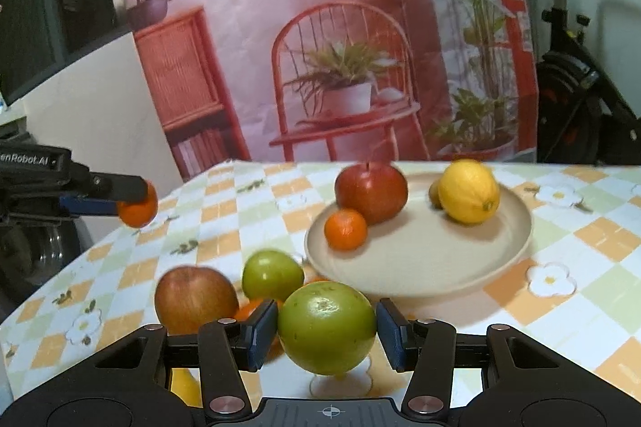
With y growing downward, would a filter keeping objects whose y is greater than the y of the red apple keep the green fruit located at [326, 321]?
Yes
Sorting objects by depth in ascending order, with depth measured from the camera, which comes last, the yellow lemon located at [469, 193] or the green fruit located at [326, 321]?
The yellow lemon
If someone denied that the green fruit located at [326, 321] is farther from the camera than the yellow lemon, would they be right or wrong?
Right
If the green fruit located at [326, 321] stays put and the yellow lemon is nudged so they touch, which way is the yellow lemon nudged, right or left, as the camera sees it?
Left
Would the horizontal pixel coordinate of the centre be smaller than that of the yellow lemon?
Yes
